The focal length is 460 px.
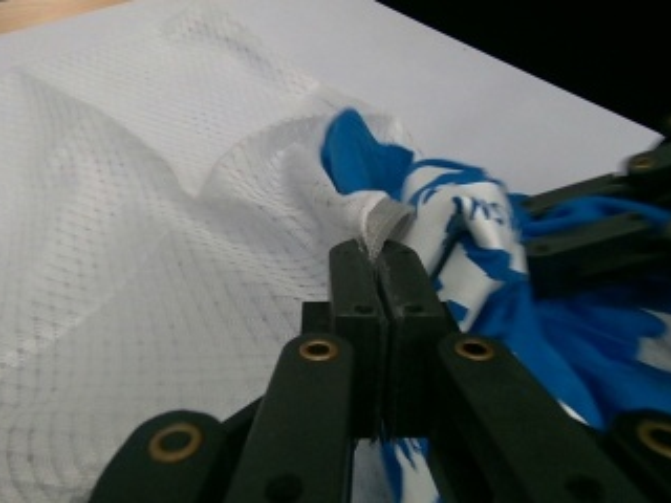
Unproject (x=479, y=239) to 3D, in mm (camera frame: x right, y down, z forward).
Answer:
(41, -3, 131)

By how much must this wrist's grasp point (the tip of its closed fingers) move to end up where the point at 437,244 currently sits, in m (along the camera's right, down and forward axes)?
(0.023, -0.009, 0.022)

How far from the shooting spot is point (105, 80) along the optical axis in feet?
0.922

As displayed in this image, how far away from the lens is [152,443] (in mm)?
55

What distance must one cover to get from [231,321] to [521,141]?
22.4 cm

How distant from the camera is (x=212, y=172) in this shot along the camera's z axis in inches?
9.04

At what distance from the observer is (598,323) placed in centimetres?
14.3

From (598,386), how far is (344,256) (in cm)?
8.8

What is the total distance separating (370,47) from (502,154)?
14.3 cm

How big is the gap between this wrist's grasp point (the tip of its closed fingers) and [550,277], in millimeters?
60

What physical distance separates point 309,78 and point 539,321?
0.235m

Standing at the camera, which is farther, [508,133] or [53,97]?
[508,133]

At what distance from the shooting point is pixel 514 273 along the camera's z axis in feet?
0.430

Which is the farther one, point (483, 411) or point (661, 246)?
point (661, 246)

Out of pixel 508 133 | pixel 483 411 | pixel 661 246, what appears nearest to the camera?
pixel 483 411

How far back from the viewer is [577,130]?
316 mm

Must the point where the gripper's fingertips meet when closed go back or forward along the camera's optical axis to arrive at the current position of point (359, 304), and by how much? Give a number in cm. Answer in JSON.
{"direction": "back", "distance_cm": 3.2}

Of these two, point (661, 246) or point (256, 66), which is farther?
point (256, 66)

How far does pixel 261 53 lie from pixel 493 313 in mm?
265

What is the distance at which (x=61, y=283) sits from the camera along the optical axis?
0.183 metres

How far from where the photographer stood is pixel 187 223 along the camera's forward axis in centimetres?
21.5

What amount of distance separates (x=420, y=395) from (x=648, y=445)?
0.031 meters

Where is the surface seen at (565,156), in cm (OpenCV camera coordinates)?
(14.7, -6.1, 29.6)

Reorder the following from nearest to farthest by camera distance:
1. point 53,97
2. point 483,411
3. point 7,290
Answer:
point 483,411, point 7,290, point 53,97

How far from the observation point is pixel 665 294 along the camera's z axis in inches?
5.50

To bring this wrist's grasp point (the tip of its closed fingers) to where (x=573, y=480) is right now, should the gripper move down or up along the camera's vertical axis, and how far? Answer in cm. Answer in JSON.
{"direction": "down", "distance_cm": 1.8}

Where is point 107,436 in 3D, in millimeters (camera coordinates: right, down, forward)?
(-78, 63, 151)
